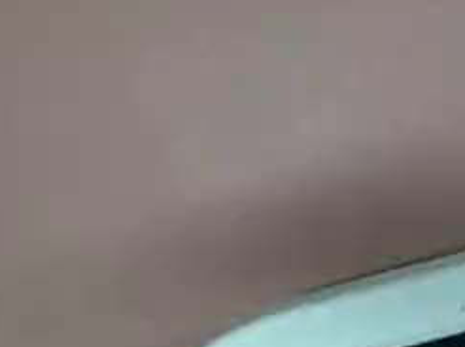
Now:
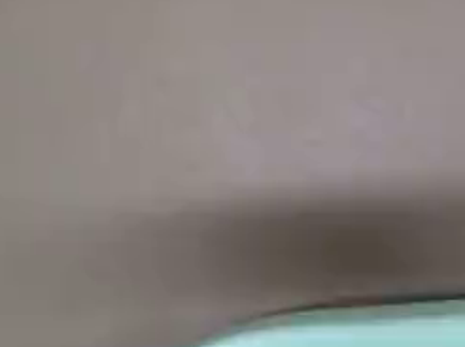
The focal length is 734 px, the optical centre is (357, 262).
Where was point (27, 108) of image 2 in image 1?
[21, 167]
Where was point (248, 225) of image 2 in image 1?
[235, 232]
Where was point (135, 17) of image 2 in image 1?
[99, 68]
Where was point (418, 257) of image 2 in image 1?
[392, 231]
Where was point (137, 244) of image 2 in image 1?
[140, 268]
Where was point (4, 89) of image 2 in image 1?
out of view
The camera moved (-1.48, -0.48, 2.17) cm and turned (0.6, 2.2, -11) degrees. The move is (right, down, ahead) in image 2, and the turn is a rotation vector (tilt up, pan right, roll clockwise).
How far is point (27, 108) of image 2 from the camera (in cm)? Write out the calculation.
Match in image 1: (21, 167)
Lens distortion: small
Corrected for the turn = (21, 167) rotated by (-0.6, -2.2, 11) degrees = (11, 107)
Shift in x = 11 - 27 = -16 px
Pixels from centre = 11 - 357 = -346 px
Depth = (focal length × move right - pixels from centre × move ahead) / shift = (734 × (-1.48) - (-346) × 2.17) / (-16) = (-1086.32 - (-750.82)) / (-16) = -335.5 / (-16) = 21.0 cm
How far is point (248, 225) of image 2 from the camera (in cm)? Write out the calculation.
Match in image 1: (235, 232)
Lens distortion: small
Corrected for the turn = (235, 232) rotated by (-0.6, -2.2, 11) degrees = (213, 214)
Shift in x = 213 - 248 = -35 px
Pixels from centre = 213 - 357 = -144 px
Depth = (focal length × move right - pixels from centre × move ahead) / shift = (734 × (-1.48) - (-144) × 2.17) / (-35) = (-1086.32 - (-312.48)) / (-35) = -773.84 / (-35) = 22.1 cm
